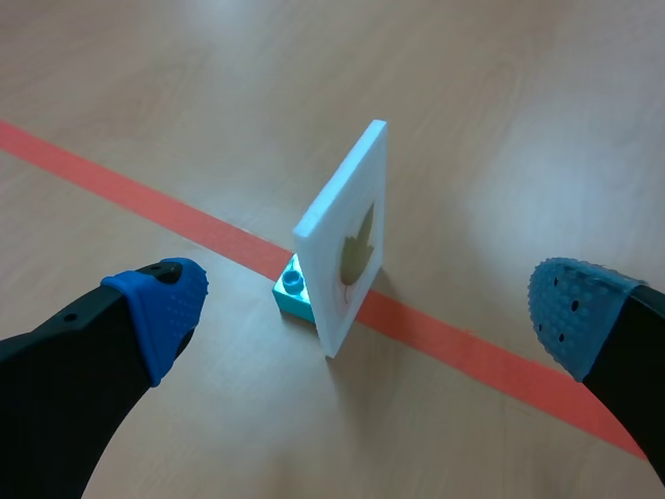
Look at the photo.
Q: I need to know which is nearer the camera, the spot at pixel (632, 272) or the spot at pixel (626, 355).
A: The spot at pixel (626, 355).
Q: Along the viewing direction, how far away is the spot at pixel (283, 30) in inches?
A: 12.8 inches.
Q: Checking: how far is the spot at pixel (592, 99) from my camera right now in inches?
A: 11.1 inches.
